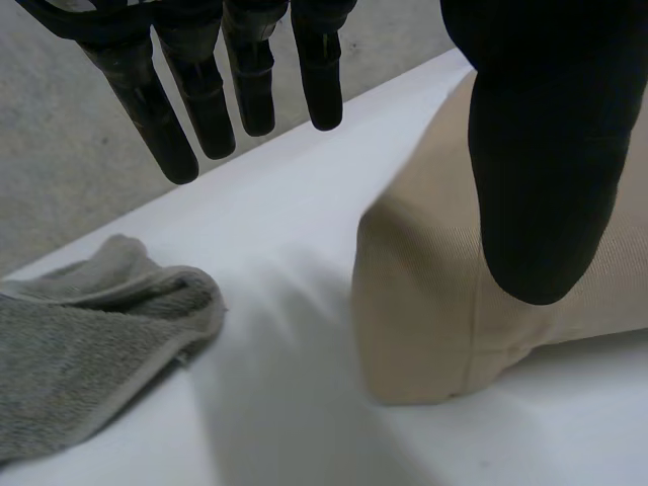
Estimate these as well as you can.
please estimate depth for point (47, 131) Answer: 51 centimeters
Camera distance of point (85, 120)? Answer: 52 centimeters
how much further back is point (24, 55) compared to point (280, 410) Answer: 29 centimeters
Is point (158, 203) in front of point (395, 43), as seen from the camera? Answer: Yes
Depth of point (276, 417) from the viewer? Answer: 18 centimeters
